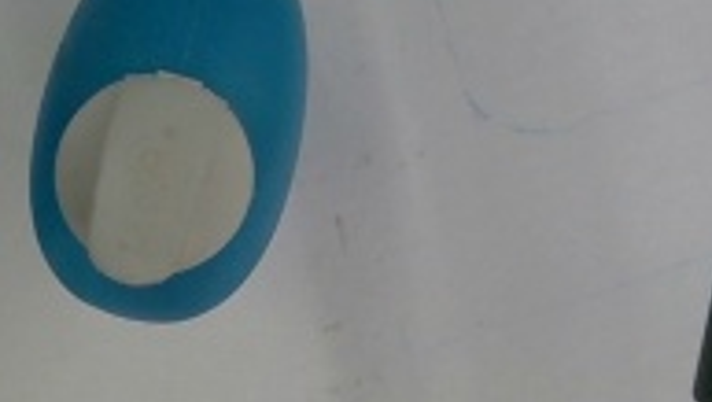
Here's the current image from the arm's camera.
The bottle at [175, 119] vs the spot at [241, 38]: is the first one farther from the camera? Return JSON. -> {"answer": false}
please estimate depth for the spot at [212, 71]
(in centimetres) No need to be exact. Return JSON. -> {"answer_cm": 14}
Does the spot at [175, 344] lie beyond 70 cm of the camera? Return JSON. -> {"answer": false}
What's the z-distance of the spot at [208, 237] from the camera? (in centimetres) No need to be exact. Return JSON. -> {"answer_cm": 13}
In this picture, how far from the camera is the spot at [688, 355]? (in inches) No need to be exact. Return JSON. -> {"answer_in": 14}
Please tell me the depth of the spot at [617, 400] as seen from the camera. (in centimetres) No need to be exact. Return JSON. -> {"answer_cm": 36}
